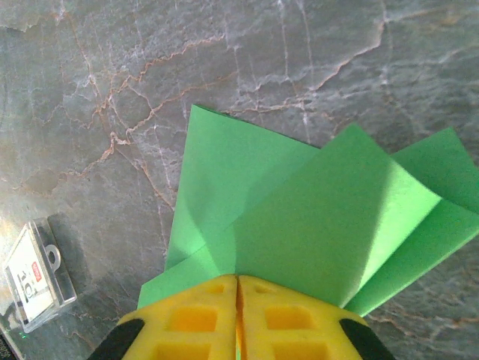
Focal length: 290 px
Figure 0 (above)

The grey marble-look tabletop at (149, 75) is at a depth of 4in.
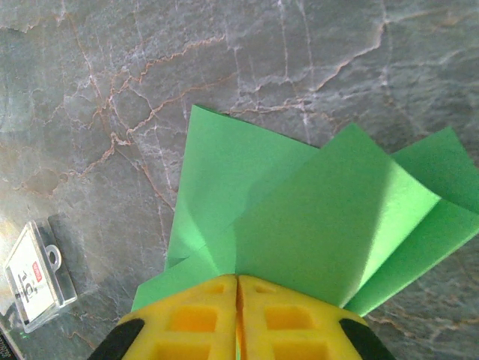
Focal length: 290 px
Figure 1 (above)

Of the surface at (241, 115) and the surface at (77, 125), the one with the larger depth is the surface at (77, 125).
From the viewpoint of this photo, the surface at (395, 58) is 2in away.
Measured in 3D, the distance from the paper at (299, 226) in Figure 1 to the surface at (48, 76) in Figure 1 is 6in.
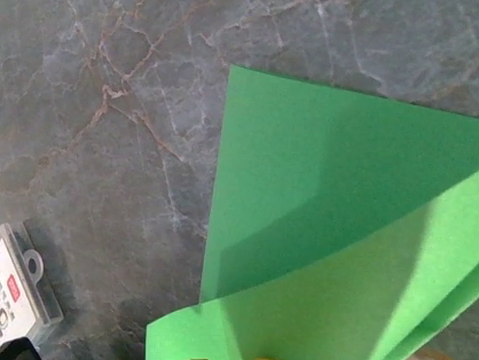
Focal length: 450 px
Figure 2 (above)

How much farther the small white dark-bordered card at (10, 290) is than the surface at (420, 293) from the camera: 5in.
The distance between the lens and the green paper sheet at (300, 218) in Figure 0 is 3in.
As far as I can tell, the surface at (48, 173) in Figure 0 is 7in from the camera.
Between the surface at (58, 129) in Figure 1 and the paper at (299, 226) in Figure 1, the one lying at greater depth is the surface at (58, 129) in Figure 1.
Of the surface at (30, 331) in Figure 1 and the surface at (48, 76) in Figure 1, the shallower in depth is the surface at (48, 76) in Figure 1.
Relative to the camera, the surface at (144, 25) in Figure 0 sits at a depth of 4in.
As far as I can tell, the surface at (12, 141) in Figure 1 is 8in from the camera.
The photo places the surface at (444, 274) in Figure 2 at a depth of 3in.
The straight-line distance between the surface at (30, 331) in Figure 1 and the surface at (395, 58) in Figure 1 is 11in.
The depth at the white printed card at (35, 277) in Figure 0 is 7in.
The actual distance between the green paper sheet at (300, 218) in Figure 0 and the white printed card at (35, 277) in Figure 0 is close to 7in.
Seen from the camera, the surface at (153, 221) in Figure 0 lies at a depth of 5in.
